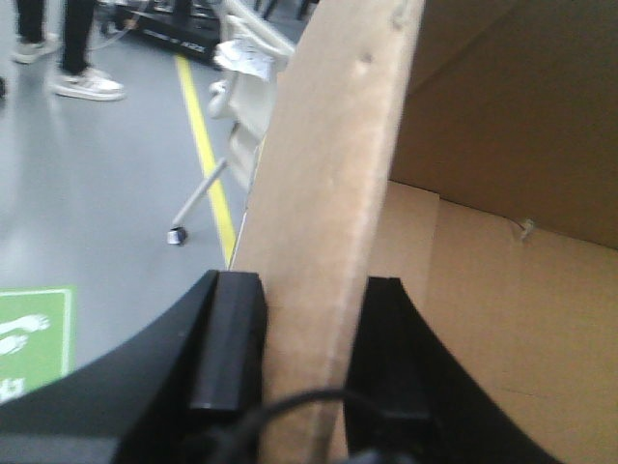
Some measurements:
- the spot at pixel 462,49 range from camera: 18.9 cm
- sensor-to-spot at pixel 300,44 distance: 21.1 cm
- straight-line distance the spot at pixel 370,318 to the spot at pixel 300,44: 15.0 cm
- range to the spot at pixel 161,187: 183.0 cm
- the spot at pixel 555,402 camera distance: 35.7 cm
